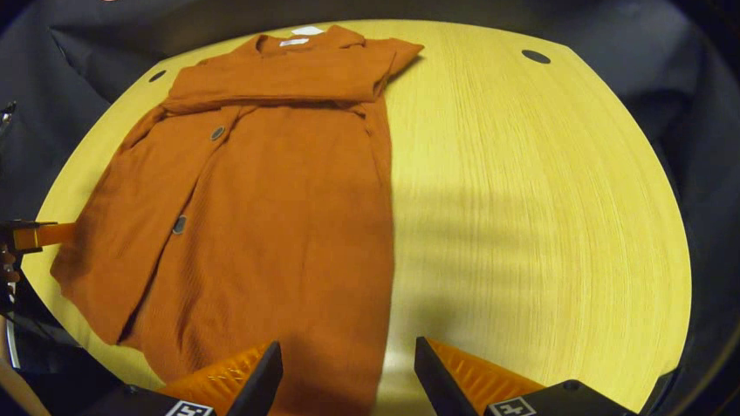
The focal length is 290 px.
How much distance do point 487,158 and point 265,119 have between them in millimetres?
242

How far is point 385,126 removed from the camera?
0.28 metres

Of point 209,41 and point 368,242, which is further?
point 209,41

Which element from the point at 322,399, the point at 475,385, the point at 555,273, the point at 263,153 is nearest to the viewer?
the point at 475,385

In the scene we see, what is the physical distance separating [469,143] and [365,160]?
0.10m

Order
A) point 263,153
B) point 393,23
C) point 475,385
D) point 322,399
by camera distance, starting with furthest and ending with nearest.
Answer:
point 393,23 > point 263,153 > point 322,399 > point 475,385

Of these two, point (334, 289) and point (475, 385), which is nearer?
point (475, 385)

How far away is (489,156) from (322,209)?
0.542 ft

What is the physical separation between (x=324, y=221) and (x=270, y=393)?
146 millimetres

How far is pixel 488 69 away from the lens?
13.15 inches

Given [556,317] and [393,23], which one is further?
[393,23]

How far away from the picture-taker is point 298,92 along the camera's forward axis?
29.3cm

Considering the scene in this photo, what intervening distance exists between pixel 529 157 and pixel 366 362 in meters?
0.25

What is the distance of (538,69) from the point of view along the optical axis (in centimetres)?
33.5

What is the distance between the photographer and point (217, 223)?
228mm

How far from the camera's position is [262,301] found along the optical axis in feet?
0.58

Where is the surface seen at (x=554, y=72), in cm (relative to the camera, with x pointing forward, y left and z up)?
(33.0, -30.1, 24.9)

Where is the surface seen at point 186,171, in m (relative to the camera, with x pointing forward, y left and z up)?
(0.269, 0.207, 0.050)

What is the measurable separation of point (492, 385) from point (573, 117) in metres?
0.35

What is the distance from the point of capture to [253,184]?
24.7 cm

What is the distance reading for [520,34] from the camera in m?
0.41

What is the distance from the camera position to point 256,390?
86 millimetres

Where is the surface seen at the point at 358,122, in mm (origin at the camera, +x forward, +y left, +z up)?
(278, 11, 100)
